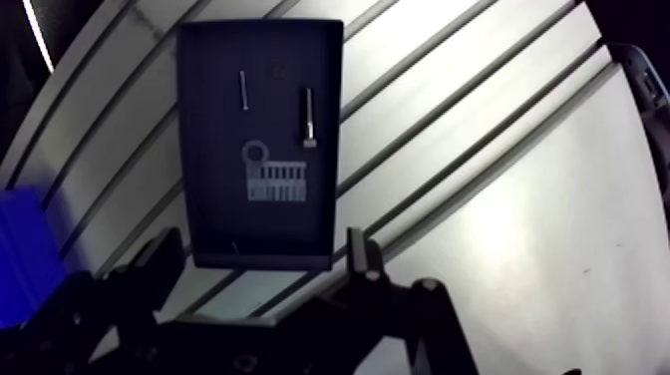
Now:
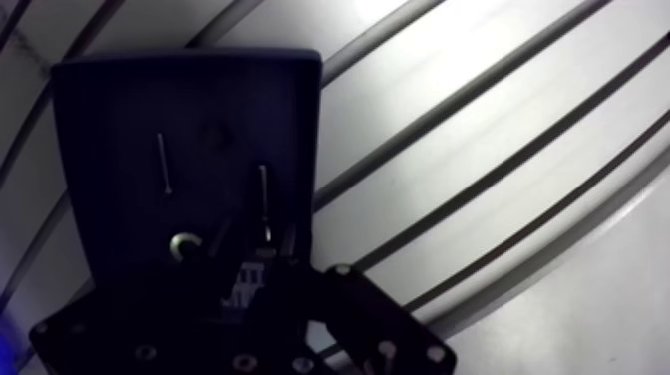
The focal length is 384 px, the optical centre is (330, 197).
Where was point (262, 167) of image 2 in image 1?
[308, 89]
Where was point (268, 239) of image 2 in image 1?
[310, 137]
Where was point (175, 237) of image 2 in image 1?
[247, 143]
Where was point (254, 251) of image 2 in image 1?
[301, 150]
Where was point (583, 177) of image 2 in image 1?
[520, 101]
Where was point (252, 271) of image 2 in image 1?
[297, 168]
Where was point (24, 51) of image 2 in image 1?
[140, 22]
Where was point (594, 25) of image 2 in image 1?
out of view
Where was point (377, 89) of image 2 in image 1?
[374, 45]
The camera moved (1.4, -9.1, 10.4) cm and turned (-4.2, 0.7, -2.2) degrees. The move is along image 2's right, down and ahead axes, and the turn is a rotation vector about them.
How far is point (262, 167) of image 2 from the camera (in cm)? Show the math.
Same point in image 1: (308, 89)
Lens distortion: small
With the camera's turn undone = (308, 89) rotated by (4.2, -0.7, 2.2) degrees = (308, 57)
Shift in y = 57 − 167 = -110 px
Pixels from centre = 57 − 197 = -140 px
Depth = (focal length × move down − pixels from centre × move ahead) / shift = (384 × (-9.1) − (-140) × 10.4) / (-110) = (-3494.4 − (-1456)) / (-110) = -2038.4 / (-110) = 18.5 cm
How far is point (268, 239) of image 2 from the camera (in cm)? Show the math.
Same point in image 1: (310, 137)
Lens distortion: small
With the camera's turn undone = (310, 137) rotated by (4.2, -0.7, 2.2) degrees = (308, 107)
Shift in y = 107 − 239 = -132 px
Pixels from centre = 107 − 197 = -90 px
Depth = (focal length × move down − pixels from centre × move ahead) / shift = (384 × (-9.1) − (-90) × 10.4) / (-132) = (-3494.4 − (-936)) / (-132) = -2558.4 / (-132) = 19.4 cm
